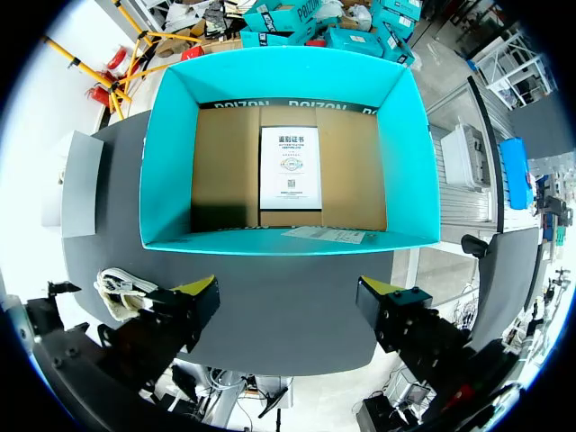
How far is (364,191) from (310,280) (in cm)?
20.3

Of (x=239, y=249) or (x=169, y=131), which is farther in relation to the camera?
(x=169, y=131)

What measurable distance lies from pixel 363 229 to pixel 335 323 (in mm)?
212

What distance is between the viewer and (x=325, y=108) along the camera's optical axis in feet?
1.116

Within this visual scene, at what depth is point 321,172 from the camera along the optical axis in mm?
344

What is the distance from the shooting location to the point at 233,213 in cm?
34.3

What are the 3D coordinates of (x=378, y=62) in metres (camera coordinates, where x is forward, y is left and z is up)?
(0.199, -0.138, 0.237)

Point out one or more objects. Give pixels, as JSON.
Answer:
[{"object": "table shoe", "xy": [122, 290]}, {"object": "white box", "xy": [81, 185]}]

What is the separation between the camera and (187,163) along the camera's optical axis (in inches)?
12.40

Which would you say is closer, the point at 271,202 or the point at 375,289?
the point at 375,289

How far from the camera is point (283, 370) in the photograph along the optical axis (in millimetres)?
353

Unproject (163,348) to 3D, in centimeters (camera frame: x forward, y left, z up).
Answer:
(4.4, 4.6, -4.9)

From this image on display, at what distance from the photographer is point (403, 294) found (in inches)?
2.96

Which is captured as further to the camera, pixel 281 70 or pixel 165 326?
pixel 281 70

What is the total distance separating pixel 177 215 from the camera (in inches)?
11.25

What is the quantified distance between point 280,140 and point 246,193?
0.390ft

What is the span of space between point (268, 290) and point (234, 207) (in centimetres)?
17.3

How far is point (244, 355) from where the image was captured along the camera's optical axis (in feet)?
1.152
